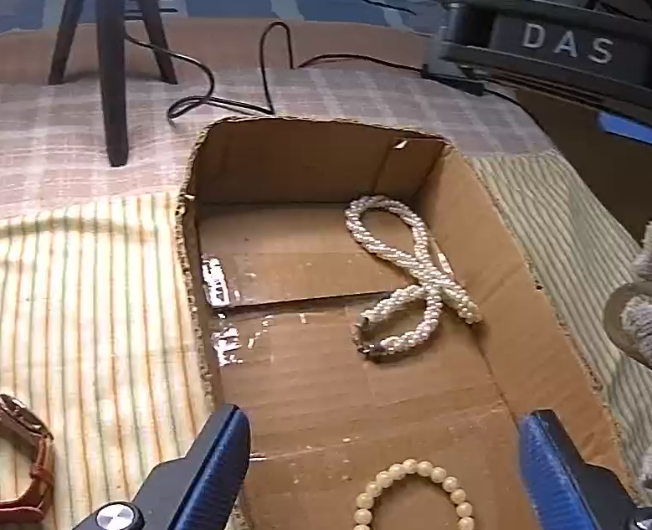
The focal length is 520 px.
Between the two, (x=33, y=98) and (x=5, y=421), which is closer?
(x=5, y=421)

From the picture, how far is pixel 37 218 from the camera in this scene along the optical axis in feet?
0.91

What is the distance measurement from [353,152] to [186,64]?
0.21m

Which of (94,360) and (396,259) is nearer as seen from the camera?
(94,360)

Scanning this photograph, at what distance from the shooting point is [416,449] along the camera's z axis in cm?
24.6

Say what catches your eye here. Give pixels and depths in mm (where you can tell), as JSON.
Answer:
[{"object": "black tripod", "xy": [111, 33], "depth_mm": 299}, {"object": "twisted pearl necklace", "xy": [433, 285]}, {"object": "open cardboard box", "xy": [512, 257], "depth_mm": 280}]

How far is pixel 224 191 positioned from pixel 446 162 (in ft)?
0.47

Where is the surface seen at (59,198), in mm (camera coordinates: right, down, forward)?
(-174, -44, 303)

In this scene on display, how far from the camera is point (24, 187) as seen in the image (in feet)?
0.99

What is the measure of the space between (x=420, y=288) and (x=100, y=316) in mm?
184

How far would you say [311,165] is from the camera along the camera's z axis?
32.1 centimetres

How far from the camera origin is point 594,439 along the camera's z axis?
0.22 m

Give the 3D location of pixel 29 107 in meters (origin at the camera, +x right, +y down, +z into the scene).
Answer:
(-0.240, -0.126, 0.352)

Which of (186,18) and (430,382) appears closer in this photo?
(430,382)

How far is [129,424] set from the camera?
227mm

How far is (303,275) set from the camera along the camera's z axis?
0.30 metres

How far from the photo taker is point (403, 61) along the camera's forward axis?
0.53m

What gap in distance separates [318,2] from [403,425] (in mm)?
566
